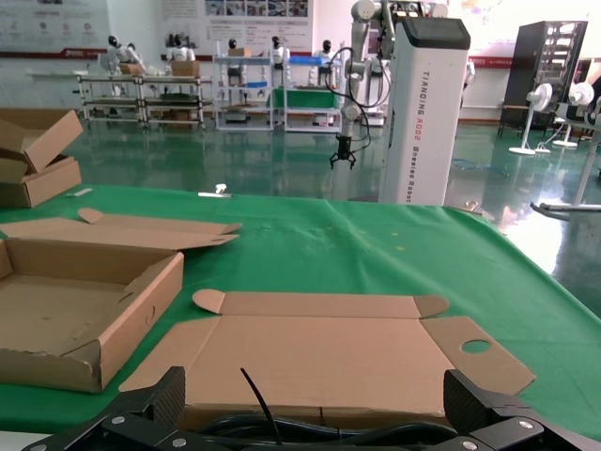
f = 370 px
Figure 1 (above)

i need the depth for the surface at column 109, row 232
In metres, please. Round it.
0.56

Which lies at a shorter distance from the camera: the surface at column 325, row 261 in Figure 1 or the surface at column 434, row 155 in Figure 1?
surface at column 325, row 261 in Figure 1

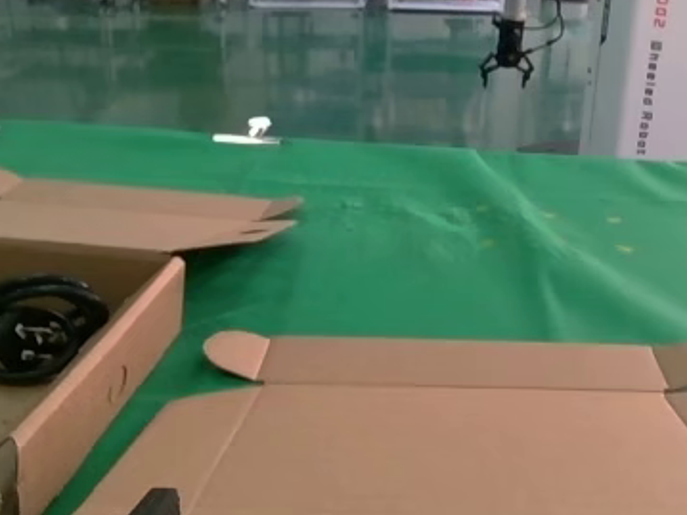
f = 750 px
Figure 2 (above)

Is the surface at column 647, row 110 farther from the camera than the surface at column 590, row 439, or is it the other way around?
surface at column 647, row 110

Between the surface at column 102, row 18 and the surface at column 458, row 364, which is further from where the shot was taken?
surface at column 102, row 18

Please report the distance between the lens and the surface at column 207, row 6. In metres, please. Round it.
4.55

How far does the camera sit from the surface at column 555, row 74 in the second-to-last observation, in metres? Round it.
4.09

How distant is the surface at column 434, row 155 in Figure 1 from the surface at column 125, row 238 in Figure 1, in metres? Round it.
1.33

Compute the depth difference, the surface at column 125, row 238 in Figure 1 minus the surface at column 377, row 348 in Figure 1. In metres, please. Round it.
0.16

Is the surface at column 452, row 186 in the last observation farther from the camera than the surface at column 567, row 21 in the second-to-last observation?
No

